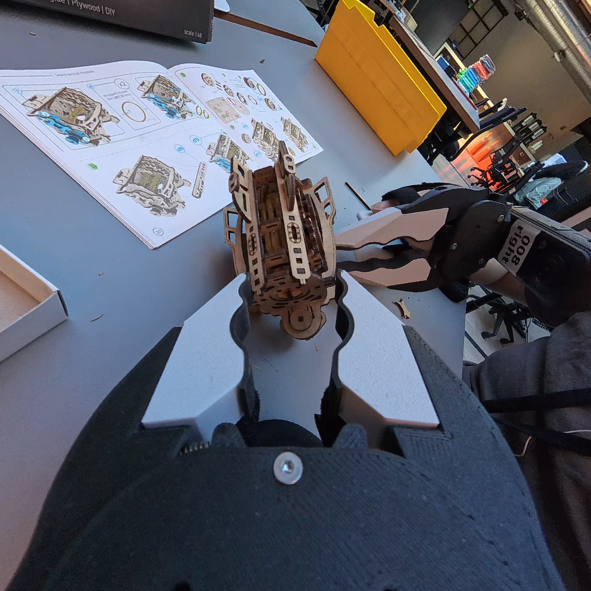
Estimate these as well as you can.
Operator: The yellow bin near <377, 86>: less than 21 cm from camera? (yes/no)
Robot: no
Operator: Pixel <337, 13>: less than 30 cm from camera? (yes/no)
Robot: no
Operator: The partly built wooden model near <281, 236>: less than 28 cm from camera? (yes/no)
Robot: yes
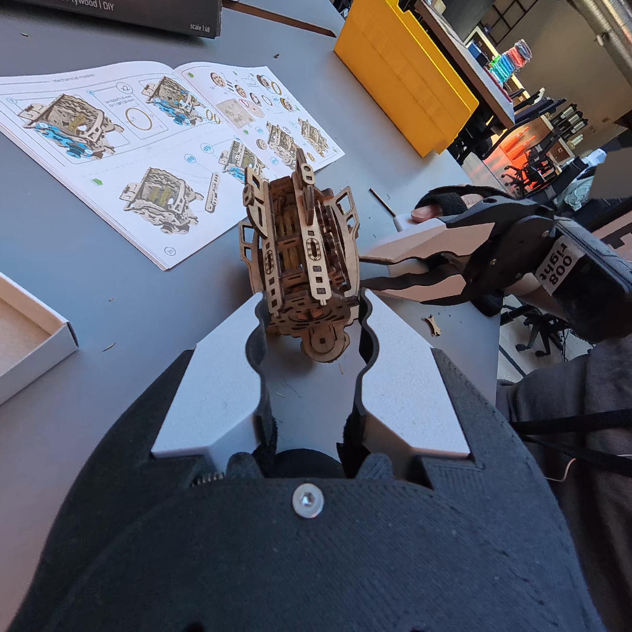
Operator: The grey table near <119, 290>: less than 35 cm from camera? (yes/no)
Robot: yes
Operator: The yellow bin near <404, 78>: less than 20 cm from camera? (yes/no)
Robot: no
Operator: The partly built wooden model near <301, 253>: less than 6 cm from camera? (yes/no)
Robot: no
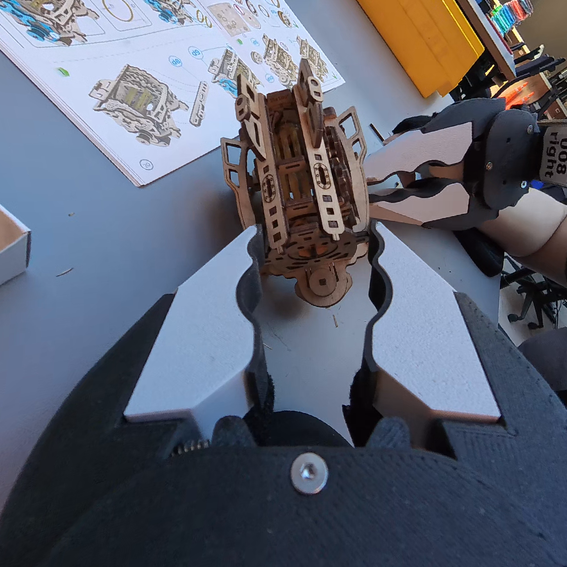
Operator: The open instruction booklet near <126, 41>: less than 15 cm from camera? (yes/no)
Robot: no
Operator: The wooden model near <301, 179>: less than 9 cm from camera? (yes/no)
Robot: no
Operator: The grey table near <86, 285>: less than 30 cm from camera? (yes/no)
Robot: yes
